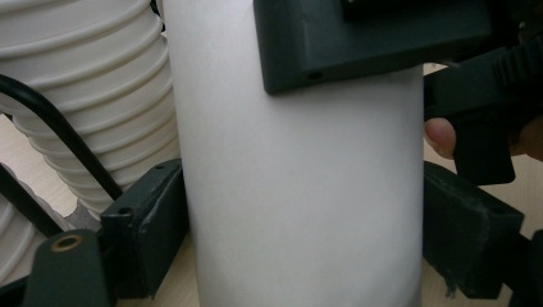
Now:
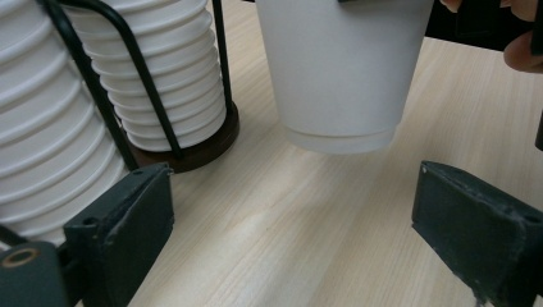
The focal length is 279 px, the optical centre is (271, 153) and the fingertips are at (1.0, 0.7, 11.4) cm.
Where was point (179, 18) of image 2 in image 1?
[125, 86]
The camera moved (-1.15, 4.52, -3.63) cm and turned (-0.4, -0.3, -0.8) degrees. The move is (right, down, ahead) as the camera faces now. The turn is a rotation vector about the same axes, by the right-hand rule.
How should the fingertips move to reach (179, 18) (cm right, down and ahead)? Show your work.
In image 1: (125, 86)
Lens distortion: small
Corrected for the turn = (125, 86) rotated by (0.4, 0.3, 0.8) degrees = (128, 82)
Disparity in y = 82 − 18 = 64 px
Pixels from centre = 82 − 153 = -71 px
Depth = (focal length × move down − pixels from centre × move ahead) / disparity = (279 × 4.52 − (-71) × (-3.63)) / 64 = (1261.08 − 257.73) / 64 = 1003.35 / 64 = 15.7 cm
Right of the camera = (x − centre x) × depth / focal length = (179 − 271) × 15.7 / 279 = -5.2 cm
Down from the camera = (y − centre y) × depth / focal length = (18 − 153) × 15.7 / 279 = -7.6 cm
Offset = (right, down, depth) − fingertips = (-5.2, -7.6, 15.7) − (1.0, 0.7, 11.4) = (-6.2, -8.3, 4.3) cm
Would the fingertips close on that exact spot? no
